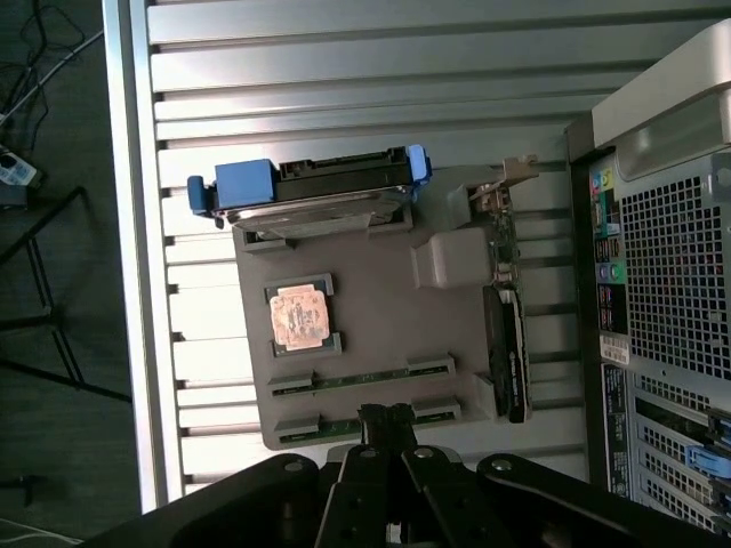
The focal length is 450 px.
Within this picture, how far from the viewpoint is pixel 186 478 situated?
0.375 m

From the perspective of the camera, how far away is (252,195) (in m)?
0.212

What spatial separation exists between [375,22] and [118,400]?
3.663ft

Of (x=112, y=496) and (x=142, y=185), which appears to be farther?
(x=112, y=496)

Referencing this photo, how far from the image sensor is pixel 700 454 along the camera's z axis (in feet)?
0.806

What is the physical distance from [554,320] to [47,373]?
107.7cm

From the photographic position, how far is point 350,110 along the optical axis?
371mm

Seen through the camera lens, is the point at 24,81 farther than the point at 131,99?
Yes

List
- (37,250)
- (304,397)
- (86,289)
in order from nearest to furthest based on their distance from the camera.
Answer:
(304,397), (37,250), (86,289)

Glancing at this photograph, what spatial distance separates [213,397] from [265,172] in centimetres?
23.1

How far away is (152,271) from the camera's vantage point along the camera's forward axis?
1.213ft

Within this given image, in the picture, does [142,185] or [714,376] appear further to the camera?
[142,185]

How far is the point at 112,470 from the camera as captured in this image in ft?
3.913

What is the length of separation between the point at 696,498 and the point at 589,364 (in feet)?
0.352

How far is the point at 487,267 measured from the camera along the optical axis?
0.228m

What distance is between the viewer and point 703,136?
0.235 metres

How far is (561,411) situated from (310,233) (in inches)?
9.98

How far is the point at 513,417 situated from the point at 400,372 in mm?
93

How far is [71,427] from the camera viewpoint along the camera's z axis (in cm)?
119.1

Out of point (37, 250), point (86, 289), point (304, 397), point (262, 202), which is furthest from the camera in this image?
point (86, 289)

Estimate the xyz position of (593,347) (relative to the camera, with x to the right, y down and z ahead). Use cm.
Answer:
(18.3, 5.4, 35.8)

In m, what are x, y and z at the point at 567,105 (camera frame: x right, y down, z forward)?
(0.169, -0.145, 0.372)

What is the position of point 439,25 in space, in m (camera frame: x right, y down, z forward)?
(0.062, -0.212, 0.371)
